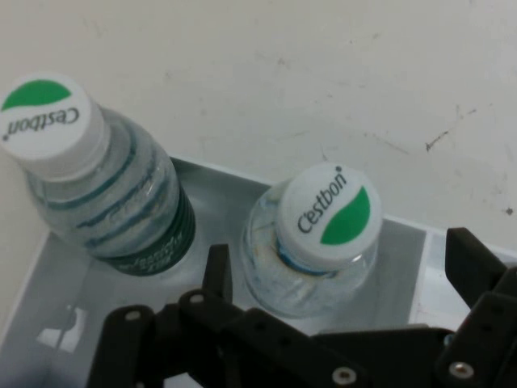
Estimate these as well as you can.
[request] How far into the scene is the bottle @ (107, 191), counting from the camera, in mm?
[reply] Around 186 mm
[request] Checking: how far is the white-and-green cap @ (329, 218) from my camera right now, in mm?
[reply] Around 145 mm
[request] How much jaw opening does the white-and-green cap @ (329, 218) require, in mm?
[reply] Around 33 mm
[request] Measure the white-and-green cap @ (329, 218) to the bottle @ (107, 191), straight line. Give it in mm.
[reply] Around 89 mm
